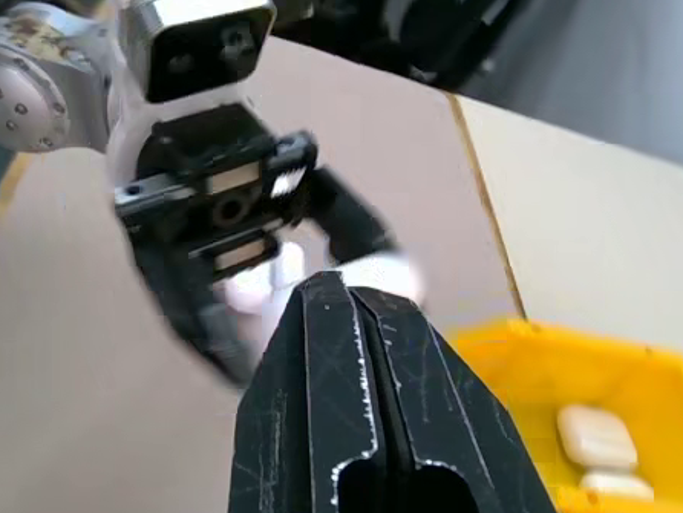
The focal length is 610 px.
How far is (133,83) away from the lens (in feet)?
0.641

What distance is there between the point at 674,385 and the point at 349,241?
0.320 metres

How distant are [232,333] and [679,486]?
35.9 centimetres

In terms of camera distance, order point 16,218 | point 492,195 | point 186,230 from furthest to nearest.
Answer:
point 492,195
point 16,218
point 186,230

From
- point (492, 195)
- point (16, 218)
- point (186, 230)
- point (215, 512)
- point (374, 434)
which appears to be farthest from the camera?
point (492, 195)

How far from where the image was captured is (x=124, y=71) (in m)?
0.199

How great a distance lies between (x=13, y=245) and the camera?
14.94 inches

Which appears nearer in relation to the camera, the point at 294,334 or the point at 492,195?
the point at 294,334

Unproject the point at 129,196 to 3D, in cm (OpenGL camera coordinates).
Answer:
(-6.7, 1.9, -18.8)

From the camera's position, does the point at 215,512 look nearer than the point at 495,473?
No

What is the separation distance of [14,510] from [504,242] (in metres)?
0.468

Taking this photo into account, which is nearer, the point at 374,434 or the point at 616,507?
the point at 374,434

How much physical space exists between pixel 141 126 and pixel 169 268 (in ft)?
0.172

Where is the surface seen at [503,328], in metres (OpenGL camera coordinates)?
(0.099, -0.044, -0.377)

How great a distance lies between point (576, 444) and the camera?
1.385ft

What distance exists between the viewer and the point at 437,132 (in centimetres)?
70.0

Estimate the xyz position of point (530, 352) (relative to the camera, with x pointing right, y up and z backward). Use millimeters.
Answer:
(120, -61, -390)

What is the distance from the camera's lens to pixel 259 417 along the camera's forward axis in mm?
66

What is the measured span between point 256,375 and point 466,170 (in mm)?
622

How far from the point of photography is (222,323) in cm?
18.4

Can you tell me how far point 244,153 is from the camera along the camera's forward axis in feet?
0.663

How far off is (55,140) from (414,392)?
0.826 feet

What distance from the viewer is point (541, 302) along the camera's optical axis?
0.551m
